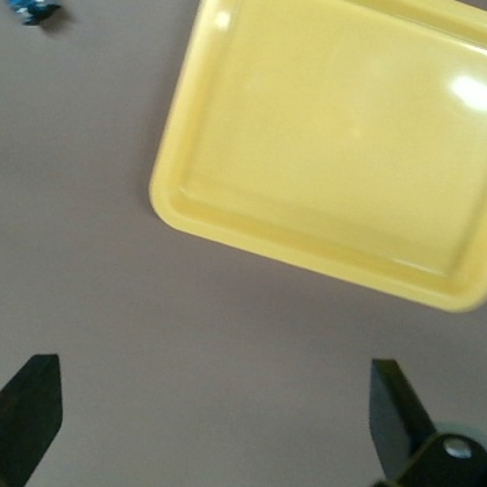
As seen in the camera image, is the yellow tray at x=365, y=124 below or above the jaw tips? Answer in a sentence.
In the camera image, the yellow tray at x=365, y=124 is above the jaw tips.
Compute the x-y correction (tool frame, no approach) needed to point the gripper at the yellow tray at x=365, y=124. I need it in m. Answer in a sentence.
Go 0.117 m to the right and 0.071 m up.
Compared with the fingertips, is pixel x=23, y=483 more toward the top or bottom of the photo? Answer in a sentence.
Pixel x=23, y=483 is nearer the bottom of the photo than the fingertips.
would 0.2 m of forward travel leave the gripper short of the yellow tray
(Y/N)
Y
